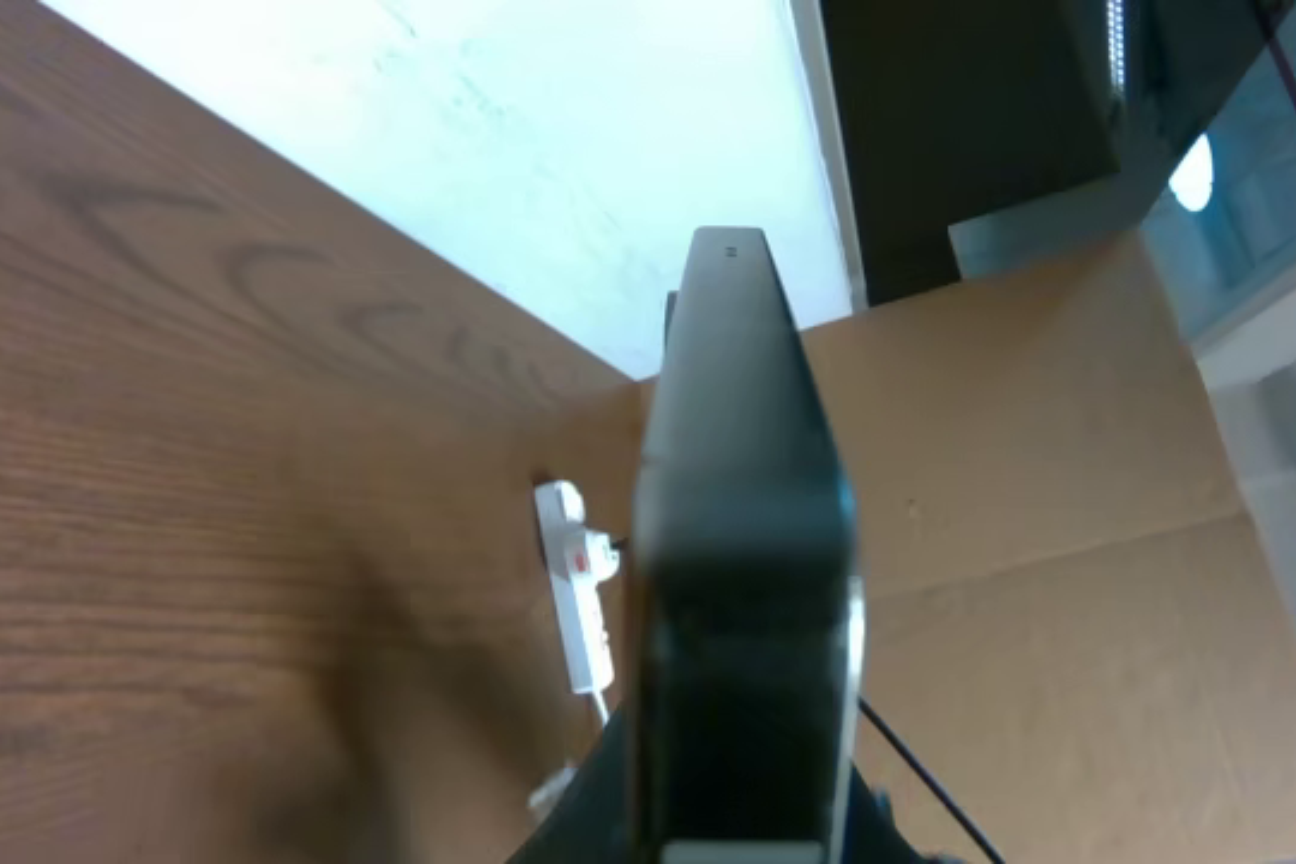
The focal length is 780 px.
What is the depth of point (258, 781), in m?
0.383
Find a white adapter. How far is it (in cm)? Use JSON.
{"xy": [577, 548], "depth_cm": 75.3}
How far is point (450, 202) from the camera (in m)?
0.639
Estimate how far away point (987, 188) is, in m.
1.019
